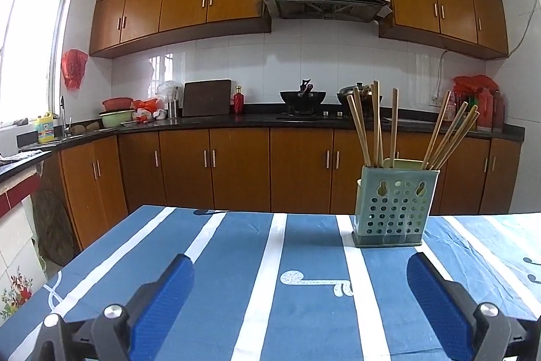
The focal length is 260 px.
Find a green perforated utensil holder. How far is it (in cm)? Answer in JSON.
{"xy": [394, 198], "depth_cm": 40.3}
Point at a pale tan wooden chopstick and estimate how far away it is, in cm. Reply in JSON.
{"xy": [434, 158], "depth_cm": 38.1}
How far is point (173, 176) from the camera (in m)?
1.602
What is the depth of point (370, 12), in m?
1.580
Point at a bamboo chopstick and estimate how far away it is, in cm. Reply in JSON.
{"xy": [474, 114], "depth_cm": 31.9}
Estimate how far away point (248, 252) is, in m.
0.410
